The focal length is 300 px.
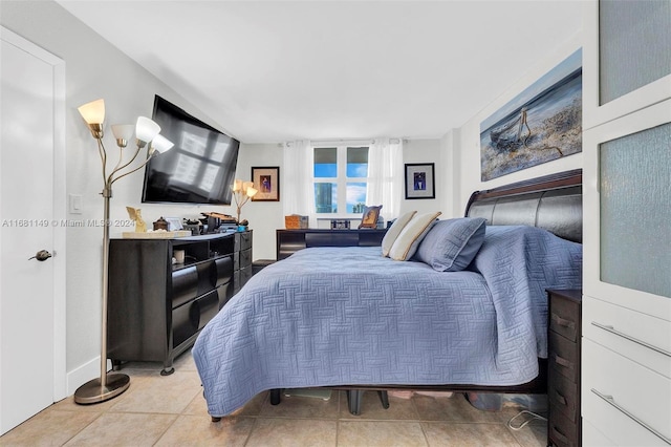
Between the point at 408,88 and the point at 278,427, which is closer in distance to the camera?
the point at 278,427

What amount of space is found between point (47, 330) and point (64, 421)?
1.64ft

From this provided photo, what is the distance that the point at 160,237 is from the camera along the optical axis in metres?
2.11

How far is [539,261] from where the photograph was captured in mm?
1428

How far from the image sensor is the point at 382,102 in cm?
318

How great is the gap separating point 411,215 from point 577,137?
50.7 inches

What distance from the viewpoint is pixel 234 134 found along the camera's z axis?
439cm

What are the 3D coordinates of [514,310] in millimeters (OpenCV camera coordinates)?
(811, 393, 1353)

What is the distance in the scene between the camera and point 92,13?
71.8 inches

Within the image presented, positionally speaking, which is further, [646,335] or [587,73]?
[587,73]

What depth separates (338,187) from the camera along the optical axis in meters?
4.82

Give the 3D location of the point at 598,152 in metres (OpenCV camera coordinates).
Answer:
(0.85, -0.23, 0.96)

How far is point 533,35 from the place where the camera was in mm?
2049

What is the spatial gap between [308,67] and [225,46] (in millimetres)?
650

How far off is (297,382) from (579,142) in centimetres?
228

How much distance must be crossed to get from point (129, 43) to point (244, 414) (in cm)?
256

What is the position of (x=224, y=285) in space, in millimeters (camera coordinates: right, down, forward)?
(-1108, 625, 2986)

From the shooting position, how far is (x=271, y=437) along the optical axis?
1.42m

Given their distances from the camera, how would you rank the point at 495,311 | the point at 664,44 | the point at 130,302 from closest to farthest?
the point at 664,44
the point at 495,311
the point at 130,302

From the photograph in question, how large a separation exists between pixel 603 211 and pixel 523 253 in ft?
1.64

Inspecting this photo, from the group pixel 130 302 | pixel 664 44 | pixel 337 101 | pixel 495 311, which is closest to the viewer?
pixel 664 44

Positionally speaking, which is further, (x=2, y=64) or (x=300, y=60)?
(x=300, y=60)

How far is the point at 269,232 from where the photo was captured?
487 centimetres
